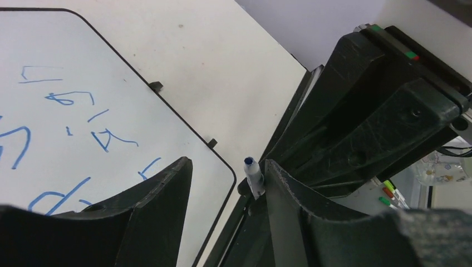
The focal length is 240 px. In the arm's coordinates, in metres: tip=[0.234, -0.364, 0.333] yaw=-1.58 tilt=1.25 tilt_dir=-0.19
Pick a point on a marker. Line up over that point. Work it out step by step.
Marker: pixel (254, 175)
Where the gripper would land: (147, 195)
Gap right in the image ≈ 0.014 m
Gap up in the image ≈ -0.007 m (measured parallel to the ground, though from here the point appears above the landing spot)
Image right, in the arm's axes = (cos(yaw), sin(yaw)) = (cos(-1.58), sin(-1.58)) = (-0.009, -1.000)
Image up, in the arm's axes = (-sin(yaw), cos(yaw)) = (1.000, -0.009)
Move = gap right × image right + gap up × image up = 0.014 × (-0.009, -1.000) + (-0.007) × (1.000, -0.009) = (-0.007, -0.014) m
Goal = tip + move = (0.234, -0.364) + (-0.007, -0.014) = (0.227, -0.378) m
Length of the move = √((-0.007)² + (-0.014)²) = 0.016 m
Lined up already (within 0.02 m)? 0.016 < 0.02, so yes
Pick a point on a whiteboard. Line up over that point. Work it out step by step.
Whiteboard: pixel (94, 133)
Where the gripper would land: (147, 195)
Gap right in the image ≈ -0.091 m
Gap up in the image ≈ 0.067 m
Image right, in the arm's axes = (cos(yaw), sin(yaw)) = (cos(-1.58), sin(-1.58)) = (-0.009, -1.000)
Image up, in the arm's axes = (-sin(yaw), cos(yaw)) = (1.000, -0.009)
Move = gap right × image right + gap up × image up = -0.091 × (-0.009, -1.000) + 0.067 × (1.000, -0.009) = (0.068, 0.090) m
Goal = tip + move = (0.234, -0.364) + (0.068, 0.090) = (0.302, -0.274) m
Length of the move = √(0.068² + 0.090²) = 0.113 m
Lined up already (within 0.02 m)? 0.113 ≥ 0.02, so no
